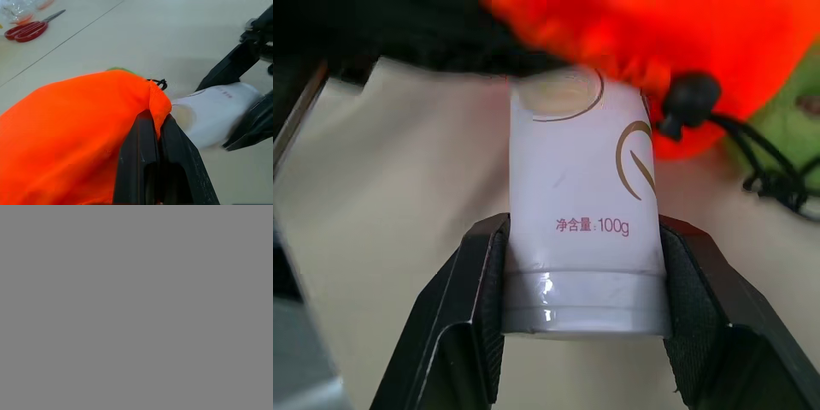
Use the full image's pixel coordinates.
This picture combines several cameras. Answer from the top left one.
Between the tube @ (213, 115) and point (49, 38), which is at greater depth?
Point (49, 38)

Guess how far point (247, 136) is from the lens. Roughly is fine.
4in

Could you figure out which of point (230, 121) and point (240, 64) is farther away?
Point (240, 64)

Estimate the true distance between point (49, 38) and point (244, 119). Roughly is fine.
15in

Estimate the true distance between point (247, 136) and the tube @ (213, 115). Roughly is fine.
1in

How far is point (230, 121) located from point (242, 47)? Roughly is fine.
3in

